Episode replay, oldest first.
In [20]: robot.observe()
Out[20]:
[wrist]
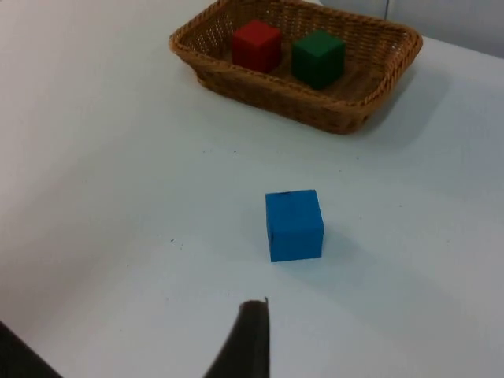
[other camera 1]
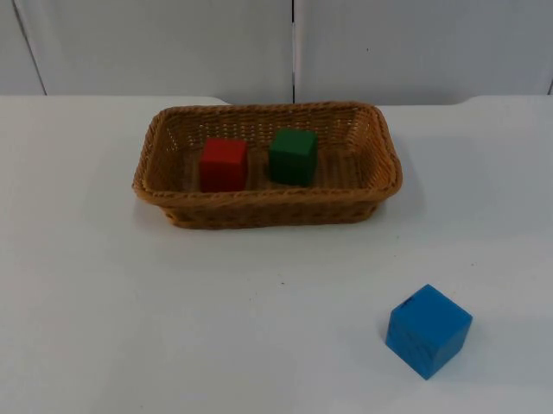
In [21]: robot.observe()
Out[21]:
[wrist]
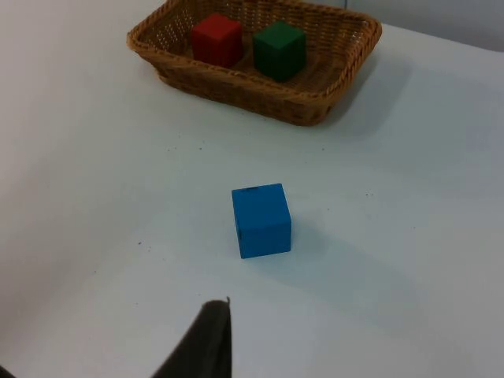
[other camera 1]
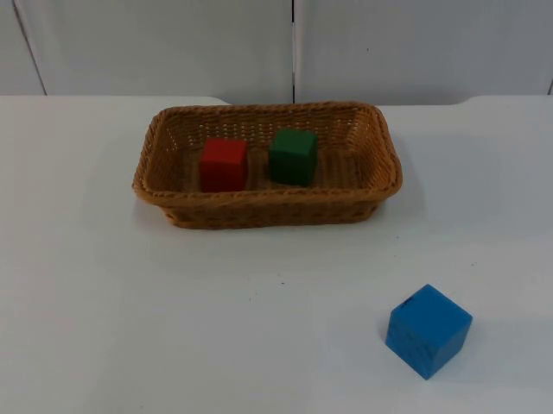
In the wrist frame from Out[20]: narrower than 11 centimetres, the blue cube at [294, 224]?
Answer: Yep.
